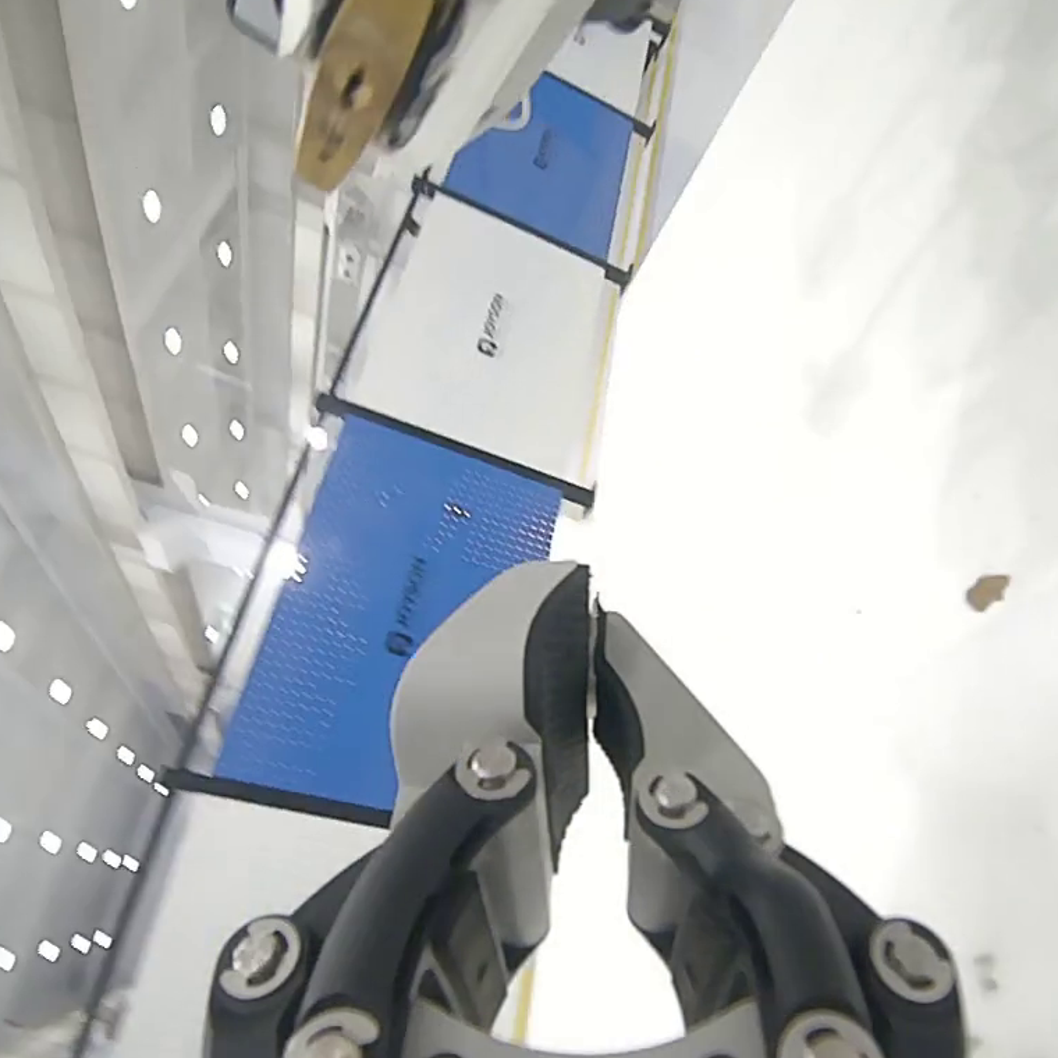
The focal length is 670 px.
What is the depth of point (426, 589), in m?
2.44
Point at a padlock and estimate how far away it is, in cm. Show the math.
Position in the image: (373, 63)
Endpoints: (340, 9), (424, 47)
Size in the image = √((424 - 340)² + (47 - 9)²) = 92 px
Actual size ≈ 1.3 cm
Depth = focal length · actual size / size in the image = 670 · 1.3 / 92 = 9.5 cm
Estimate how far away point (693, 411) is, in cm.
45.2
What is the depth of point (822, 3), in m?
0.44
